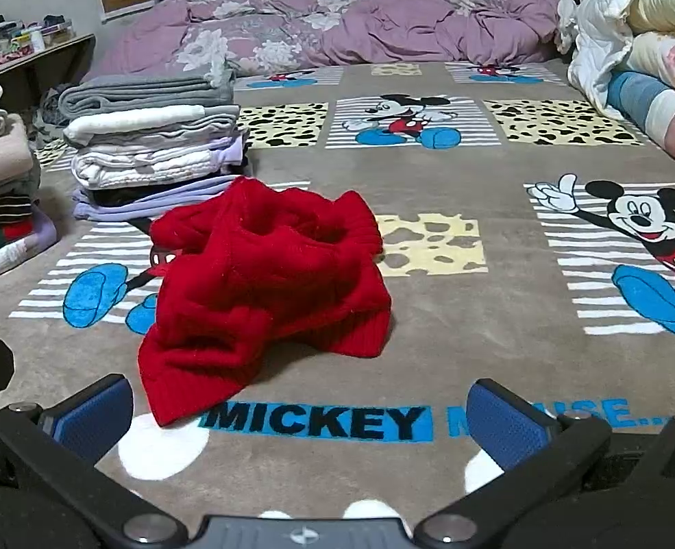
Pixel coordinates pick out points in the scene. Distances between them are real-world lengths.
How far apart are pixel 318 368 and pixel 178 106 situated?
427 mm

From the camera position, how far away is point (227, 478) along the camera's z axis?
32.6cm

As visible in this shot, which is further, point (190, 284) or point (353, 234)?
point (353, 234)

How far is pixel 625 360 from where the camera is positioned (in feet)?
1.24

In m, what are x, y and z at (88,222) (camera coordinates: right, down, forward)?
(-0.359, -0.075, 0.675)

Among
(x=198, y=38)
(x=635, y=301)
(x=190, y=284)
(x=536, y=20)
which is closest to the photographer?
(x=190, y=284)

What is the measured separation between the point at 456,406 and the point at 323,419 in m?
0.10

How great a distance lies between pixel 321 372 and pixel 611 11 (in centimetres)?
91.3

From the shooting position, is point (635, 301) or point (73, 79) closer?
point (635, 301)

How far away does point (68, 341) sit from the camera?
449 millimetres

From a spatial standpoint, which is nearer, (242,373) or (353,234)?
(242,373)

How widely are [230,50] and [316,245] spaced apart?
1302mm

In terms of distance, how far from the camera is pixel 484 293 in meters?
0.48

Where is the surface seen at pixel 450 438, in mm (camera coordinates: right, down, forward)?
(81, 116, 341)

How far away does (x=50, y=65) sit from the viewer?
1802mm

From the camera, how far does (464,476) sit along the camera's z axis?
315mm

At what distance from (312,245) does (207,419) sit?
0.509 feet

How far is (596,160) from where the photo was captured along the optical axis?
0.72 metres

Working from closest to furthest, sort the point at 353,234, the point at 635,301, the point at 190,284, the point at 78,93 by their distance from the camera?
the point at 190,284 < the point at 635,301 < the point at 353,234 < the point at 78,93

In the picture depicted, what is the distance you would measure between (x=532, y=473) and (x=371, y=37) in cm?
153.9

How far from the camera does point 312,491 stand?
314mm

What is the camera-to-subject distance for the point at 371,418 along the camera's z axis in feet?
1.19

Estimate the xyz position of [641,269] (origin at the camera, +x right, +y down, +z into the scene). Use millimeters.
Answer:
(330, -4, 482)
